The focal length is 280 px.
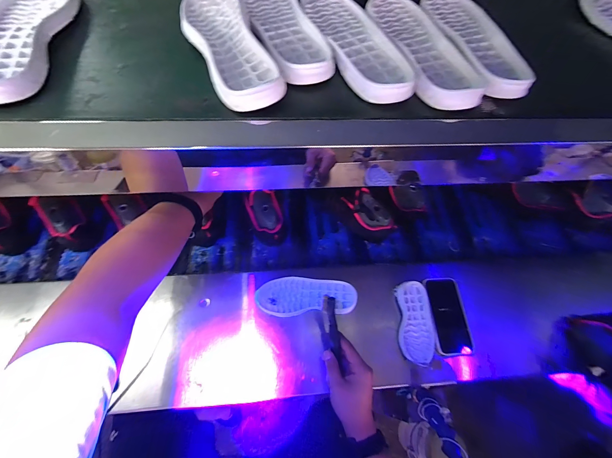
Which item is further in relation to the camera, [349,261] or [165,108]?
[349,261]

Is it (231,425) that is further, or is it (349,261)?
(231,425)

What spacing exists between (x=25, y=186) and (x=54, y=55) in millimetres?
496

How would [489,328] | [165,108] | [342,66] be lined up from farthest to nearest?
[489,328] → [342,66] → [165,108]

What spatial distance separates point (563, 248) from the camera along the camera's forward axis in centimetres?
79.0

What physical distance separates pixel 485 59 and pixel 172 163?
50.4cm

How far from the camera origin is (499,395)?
73.1 cm

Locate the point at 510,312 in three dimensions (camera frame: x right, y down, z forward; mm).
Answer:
(731, 297, 982)

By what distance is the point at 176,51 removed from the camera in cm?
39.2

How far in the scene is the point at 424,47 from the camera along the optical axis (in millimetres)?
422

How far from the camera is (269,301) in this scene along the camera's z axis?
0.568 m

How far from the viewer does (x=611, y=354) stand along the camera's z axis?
524mm

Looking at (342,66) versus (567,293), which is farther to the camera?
(567,293)

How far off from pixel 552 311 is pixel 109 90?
1.180 m

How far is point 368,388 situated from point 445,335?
0.873 metres

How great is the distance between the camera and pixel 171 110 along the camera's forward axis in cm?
34.3

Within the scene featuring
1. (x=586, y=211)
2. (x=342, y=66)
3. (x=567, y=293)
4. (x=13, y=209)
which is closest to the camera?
(x=342, y=66)

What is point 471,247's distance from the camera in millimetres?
757

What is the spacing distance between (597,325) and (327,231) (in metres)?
0.587

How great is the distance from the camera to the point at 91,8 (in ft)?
1.405

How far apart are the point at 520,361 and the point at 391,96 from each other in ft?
3.438

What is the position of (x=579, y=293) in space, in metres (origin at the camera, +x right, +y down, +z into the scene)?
(0.759, 0.179, 0.764)

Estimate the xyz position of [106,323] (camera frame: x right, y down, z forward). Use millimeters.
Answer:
(-214, 101, 295)
